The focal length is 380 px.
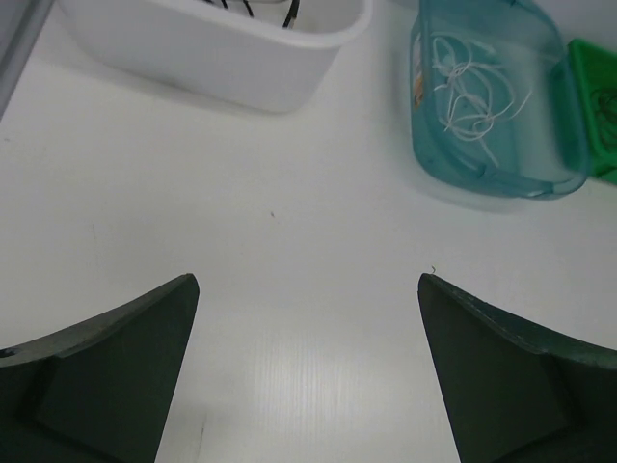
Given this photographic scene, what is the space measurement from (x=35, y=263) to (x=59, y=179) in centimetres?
9.0

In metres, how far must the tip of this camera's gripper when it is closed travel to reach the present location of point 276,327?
0.26

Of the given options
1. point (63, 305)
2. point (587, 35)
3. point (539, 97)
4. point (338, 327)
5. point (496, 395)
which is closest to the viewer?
point (496, 395)

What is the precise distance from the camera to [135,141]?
1.389 ft

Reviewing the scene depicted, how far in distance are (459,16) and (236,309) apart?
23.69 inches

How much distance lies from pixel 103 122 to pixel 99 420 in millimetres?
423

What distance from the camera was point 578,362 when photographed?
0.06 metres

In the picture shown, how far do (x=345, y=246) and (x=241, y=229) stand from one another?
0.405 ft

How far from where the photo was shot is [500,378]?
0.09 m

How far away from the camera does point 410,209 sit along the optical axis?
0.50 m

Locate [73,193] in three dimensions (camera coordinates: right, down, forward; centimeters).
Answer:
(-24.4, -4.5, 38.5)

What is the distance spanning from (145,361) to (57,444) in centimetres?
3.3

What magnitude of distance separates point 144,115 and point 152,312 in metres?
0.40

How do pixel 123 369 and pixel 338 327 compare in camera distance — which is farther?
pixel 338 327

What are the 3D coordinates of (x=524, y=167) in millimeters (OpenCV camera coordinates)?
(330, -108, 577)

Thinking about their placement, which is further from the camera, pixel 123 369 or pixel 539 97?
pixel 539 97

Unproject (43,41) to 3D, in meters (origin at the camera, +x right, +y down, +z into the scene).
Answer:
(-0.311, -0.228, 0.436)

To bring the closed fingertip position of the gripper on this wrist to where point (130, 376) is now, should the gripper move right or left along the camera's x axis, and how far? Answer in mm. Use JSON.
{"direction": "left", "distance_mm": 44}

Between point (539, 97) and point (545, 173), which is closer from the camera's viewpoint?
point (545, 173)

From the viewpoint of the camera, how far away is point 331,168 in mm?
484

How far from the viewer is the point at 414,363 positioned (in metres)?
0.42

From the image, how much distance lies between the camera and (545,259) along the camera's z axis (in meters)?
0.53

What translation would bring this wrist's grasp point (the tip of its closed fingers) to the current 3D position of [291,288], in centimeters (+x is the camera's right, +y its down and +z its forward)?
(-1.9, 3.9, 26.4)

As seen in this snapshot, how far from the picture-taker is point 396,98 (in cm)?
56.0

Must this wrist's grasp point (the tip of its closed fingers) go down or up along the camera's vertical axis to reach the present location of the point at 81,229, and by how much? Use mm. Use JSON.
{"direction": "up", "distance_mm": 26}

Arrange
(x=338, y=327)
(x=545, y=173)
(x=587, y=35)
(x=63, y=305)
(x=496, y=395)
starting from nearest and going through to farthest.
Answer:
(x=496, y=395)
(x=63, y=305)
(x=338, y=327)
(x=545, y=173)
(x=587, y=35)

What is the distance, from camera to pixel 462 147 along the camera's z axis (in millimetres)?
554
